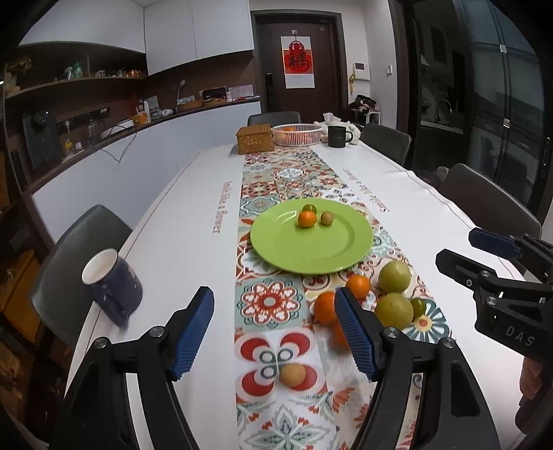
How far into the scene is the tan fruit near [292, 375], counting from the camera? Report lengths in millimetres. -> Approximately 179 millimetres.
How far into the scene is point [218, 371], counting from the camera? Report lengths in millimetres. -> Approximately 204 millimetres.
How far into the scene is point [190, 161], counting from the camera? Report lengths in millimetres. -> Approximately 924 millimetres.
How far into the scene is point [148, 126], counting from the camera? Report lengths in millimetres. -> Approximately 1257 millimetres.
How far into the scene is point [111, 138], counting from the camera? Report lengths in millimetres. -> Approximately 880 millimetres.
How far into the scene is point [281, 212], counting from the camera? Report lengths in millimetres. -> Approximately 431 millimetres.
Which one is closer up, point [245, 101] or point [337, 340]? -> Point [337, 340] is in front.
